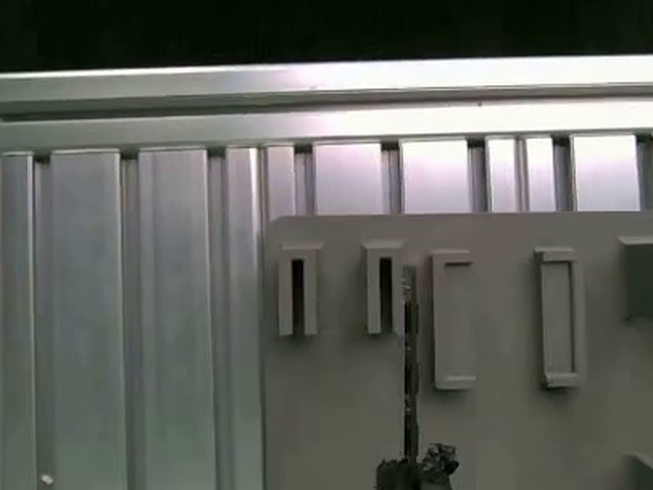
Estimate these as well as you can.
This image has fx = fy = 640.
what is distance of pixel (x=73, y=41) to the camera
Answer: 112 centimeters
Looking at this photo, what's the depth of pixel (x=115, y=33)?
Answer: 111 centimeters
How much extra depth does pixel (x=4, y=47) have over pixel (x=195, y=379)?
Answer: 83 centimeters
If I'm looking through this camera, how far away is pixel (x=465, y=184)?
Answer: 29 centimeters
